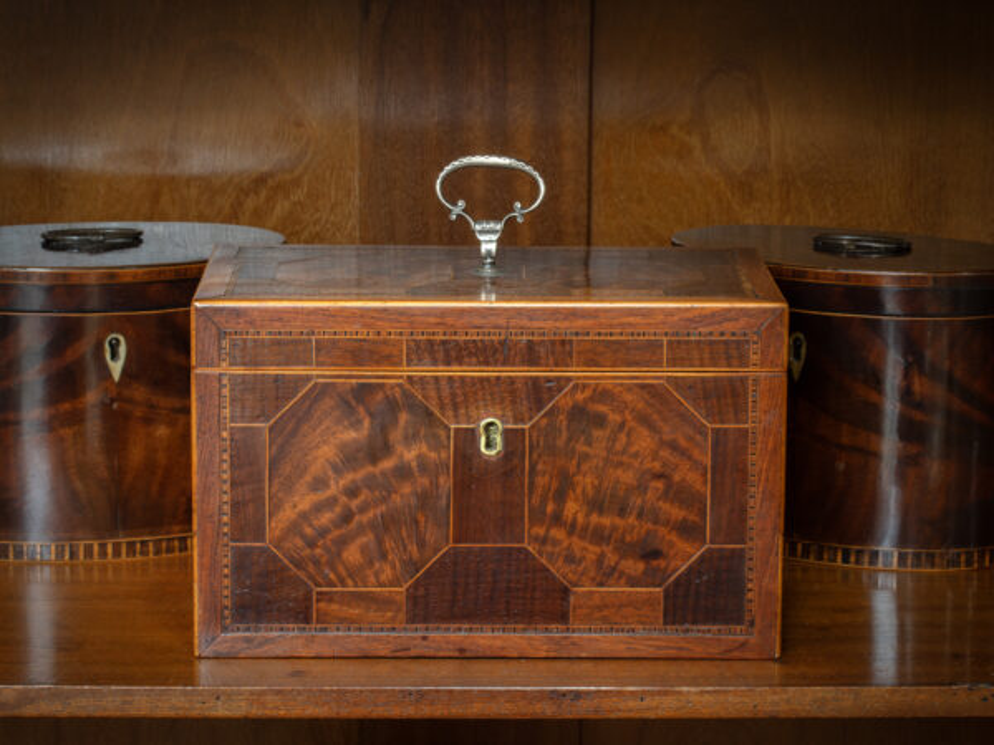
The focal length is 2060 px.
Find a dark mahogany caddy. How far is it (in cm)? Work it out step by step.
Position in the image: (468, 520)
Opposite edges: (199, 451), (781, 456)
Size in pixels = √((781 - 199)² + (456 - 451)²) = 582 px
True size ≈ 24.5 cm
Distance = focal length · true size / size in pixels = 2060 · 24.5 / 582 = 86.7 cm
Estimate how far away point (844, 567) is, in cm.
100.6
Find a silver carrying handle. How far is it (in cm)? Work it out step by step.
Position in the image: (489, 225)
Opposite edges: (487, 273), (491, 156)
Size in pixels = √((491 - 487)² + (273 - 156)²) = 117 px
True size ≈ 5.3 cm
Distance = focal length · true size / size in pixels = 2060 · 5.3 / 117 = 93.3 cm
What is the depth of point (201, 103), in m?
1.222
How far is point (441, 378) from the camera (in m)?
0.859
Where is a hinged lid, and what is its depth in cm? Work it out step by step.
Position in the image: (484, 290)
Opposite edges: (206, 275), (767, 275)
Size in pixels = 767 - 206 = 561 px
True size ≈ 24.5 cm
Distance = focal length · true size / size in pixels = 2060 · 24.5 / 561 = 90.0 cm
